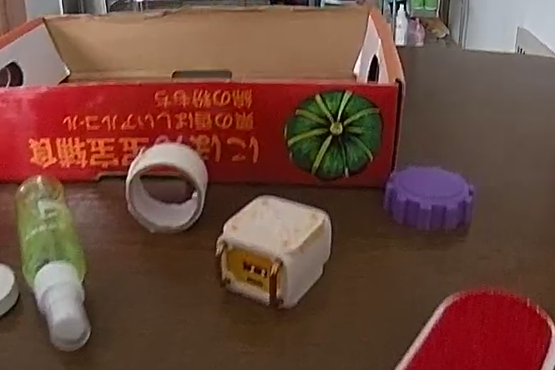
The real-world width of the cream cube is close to 0.051 meters.
Looking at the cream cube and the purple cap at <428, 199>, the camera sits closer to the cream cube.
The camera's distance to the white cap at <58, 286> comes out to 0.272 meters.
